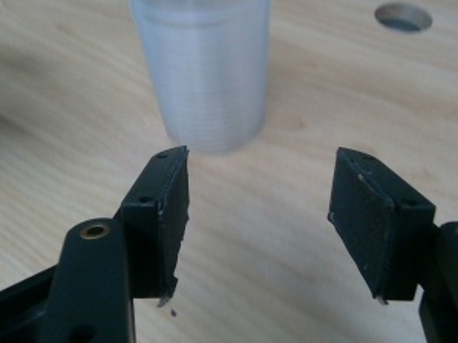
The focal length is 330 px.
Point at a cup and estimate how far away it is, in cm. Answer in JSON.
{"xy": [199, 14], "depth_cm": 14.4}
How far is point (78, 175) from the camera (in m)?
0.216
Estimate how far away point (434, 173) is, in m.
0.205
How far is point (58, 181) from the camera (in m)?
0.214
